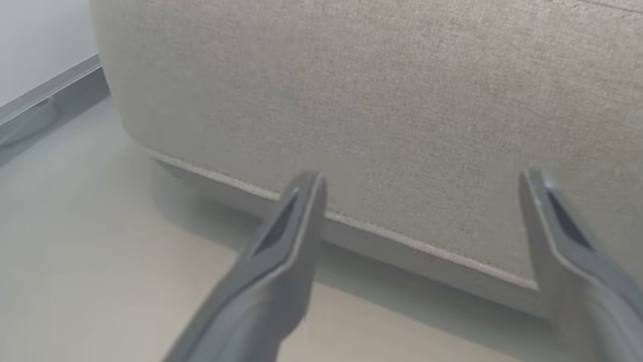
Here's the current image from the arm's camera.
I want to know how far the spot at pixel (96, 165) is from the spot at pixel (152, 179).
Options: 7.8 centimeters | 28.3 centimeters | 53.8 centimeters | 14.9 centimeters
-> 7.8 centimeters
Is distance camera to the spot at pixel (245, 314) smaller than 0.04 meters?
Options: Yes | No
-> No
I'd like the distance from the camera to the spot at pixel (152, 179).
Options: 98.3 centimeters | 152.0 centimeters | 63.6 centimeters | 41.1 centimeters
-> 63.6 centimeters
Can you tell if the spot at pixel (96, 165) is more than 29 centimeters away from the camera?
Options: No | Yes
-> Yes
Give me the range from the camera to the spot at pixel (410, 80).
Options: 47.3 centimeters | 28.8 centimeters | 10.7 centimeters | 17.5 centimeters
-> 28.8 centimeters
